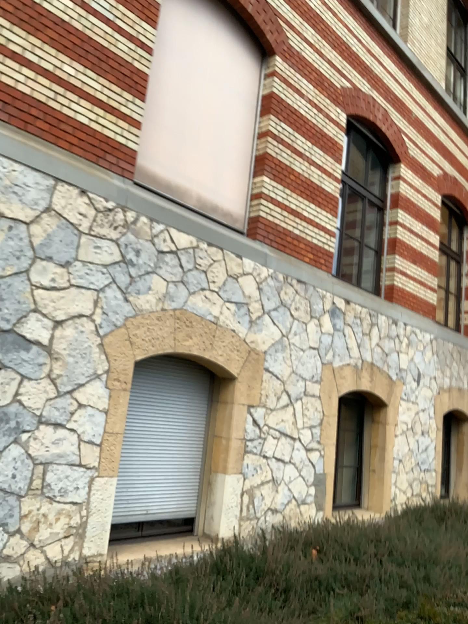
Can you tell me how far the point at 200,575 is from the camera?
10.1ft

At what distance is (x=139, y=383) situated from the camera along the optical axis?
4859mm

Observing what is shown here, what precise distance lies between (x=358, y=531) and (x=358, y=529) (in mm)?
90

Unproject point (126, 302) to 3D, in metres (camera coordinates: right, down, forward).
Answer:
(-0.93, -0.03, 4.55)

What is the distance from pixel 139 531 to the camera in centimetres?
492

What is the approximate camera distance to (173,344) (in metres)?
4.81

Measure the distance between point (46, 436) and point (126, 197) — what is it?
2119mm

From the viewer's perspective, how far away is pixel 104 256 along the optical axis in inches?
173

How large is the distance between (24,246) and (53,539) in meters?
2.19

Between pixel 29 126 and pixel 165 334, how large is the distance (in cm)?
205

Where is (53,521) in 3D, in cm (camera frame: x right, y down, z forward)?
(-134, 162, 390)

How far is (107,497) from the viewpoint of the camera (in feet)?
14.1

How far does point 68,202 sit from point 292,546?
3.13m

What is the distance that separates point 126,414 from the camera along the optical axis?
15.7ft

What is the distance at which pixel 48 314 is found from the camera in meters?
3.95

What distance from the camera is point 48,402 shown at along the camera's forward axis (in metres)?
3.93

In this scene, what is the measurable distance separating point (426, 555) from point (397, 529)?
0.61 m

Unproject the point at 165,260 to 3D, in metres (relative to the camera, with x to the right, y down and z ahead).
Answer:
(-0.63, -0.41, 4.87)
